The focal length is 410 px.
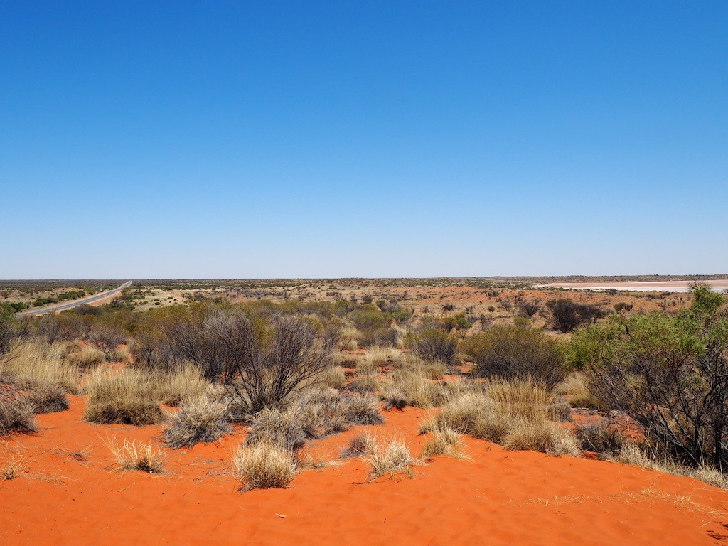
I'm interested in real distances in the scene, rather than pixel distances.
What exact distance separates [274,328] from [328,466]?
13.7 feet

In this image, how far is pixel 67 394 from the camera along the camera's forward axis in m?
9.74

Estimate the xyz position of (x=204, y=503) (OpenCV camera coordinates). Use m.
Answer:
(-1.98, 2.87, 5.10)

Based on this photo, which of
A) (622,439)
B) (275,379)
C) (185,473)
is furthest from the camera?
(275,379)

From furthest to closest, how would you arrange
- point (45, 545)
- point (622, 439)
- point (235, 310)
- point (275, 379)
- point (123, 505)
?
1. point (235, 310)
2. point (275, 379)
3. point (622, 439)
4. point (123, 505)
5. point (45, 545)

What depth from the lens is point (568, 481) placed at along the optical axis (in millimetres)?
5609

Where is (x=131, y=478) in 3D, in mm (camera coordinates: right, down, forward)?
(-3243, 2865, 5738)

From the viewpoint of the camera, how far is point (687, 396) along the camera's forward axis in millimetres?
6781

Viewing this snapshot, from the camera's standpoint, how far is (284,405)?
8602 millimetres

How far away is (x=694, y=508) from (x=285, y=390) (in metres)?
7.10

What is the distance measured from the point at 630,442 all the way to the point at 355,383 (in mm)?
7006

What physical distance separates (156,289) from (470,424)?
72.9 meters

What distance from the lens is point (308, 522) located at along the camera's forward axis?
15.3 feet

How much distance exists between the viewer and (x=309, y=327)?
10125mm

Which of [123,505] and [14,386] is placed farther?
[14,386]

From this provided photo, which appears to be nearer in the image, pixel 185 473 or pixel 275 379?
pixel 185 473

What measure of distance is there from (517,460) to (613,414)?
4.09 m

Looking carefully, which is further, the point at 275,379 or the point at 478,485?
the point at 275,379

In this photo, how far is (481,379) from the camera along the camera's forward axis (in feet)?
40.5

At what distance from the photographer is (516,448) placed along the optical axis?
23.3 ft

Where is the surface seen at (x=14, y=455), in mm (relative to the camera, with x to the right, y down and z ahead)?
(-5100, 2662, 5996)

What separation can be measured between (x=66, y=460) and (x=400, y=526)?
5.11 m

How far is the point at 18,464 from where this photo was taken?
567cm
